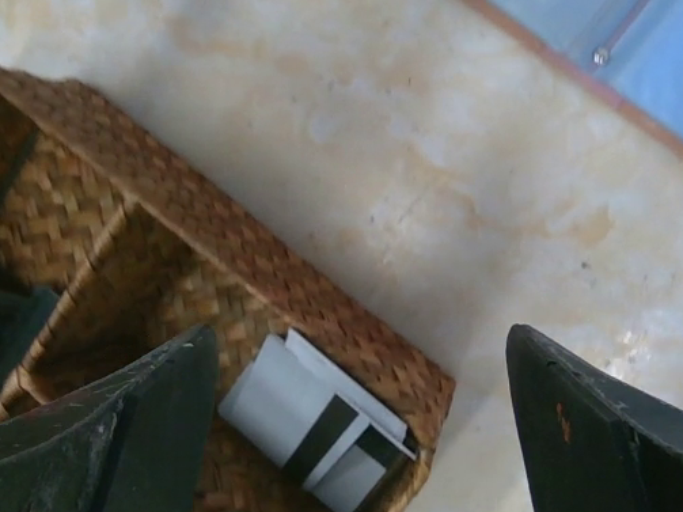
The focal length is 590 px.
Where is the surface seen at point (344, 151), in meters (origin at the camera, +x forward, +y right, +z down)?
(0.284, 0.002, -0.050)

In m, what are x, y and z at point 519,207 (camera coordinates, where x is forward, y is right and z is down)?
(0.264, 0.081, -0.022)

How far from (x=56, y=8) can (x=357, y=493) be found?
0.299m

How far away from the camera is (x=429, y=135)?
10.73 inches

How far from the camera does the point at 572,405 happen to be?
0.099m

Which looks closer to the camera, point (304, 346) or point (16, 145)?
point (304, 346)

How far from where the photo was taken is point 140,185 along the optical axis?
234 millimetres

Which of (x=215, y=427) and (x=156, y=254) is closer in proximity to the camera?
(x=156, y=254)

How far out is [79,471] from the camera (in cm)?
8.0

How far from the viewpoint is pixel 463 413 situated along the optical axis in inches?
10.89

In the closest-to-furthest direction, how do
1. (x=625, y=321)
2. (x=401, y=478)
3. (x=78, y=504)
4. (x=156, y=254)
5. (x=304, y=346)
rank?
(x=78, y=504) → (x=304, y=346) → (x=401, y=478) → (x=625, y=321) → (x=156, y=254)

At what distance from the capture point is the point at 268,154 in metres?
0.295

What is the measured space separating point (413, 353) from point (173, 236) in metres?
0.124

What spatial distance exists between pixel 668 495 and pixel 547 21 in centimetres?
23.5

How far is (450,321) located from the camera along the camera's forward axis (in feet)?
0.904

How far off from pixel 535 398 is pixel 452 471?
17.5 centimetres

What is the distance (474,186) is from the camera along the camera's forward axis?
0.268 metres

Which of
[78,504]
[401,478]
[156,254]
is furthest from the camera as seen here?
[156,254]

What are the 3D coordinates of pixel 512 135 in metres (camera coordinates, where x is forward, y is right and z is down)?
(0.262, 0.078, -0.055)

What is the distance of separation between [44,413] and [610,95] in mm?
245

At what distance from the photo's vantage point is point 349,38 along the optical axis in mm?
280

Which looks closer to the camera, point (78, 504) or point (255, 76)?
point (78, 504)

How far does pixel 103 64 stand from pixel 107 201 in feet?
0.238
